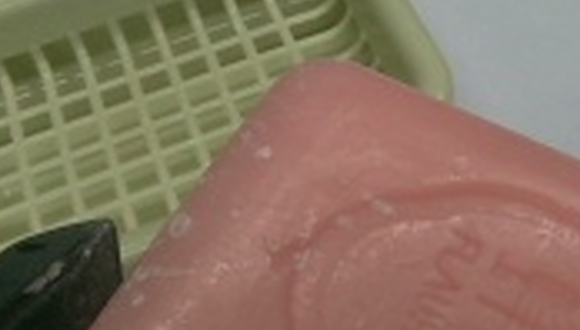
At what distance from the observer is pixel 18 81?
0.19 metres

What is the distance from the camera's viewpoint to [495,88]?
18.6 centimetres

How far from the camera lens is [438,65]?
152mm

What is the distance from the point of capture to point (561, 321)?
0.206ft

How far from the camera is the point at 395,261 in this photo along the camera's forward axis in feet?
0.22

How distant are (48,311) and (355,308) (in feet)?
0.10

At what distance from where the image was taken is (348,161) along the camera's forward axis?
0.07m

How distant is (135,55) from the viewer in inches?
7.54

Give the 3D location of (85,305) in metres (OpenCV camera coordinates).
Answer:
(-0.022, 0.016, 0.083)

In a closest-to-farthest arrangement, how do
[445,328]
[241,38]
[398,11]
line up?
[445,328] → [398,11] → [241,38]

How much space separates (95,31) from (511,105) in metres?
0.11

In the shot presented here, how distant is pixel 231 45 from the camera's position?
0.612 feet

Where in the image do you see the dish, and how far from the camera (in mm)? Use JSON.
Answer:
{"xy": [138, 91], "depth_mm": 183}

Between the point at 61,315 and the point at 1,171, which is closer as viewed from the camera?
the point at 61,315

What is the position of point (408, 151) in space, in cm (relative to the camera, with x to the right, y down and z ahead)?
(1.2, -0.1, 7.4)

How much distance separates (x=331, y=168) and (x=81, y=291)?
3.1 centimetres

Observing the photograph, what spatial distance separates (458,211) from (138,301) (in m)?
0.03

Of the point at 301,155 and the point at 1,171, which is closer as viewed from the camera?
the point at 301,155
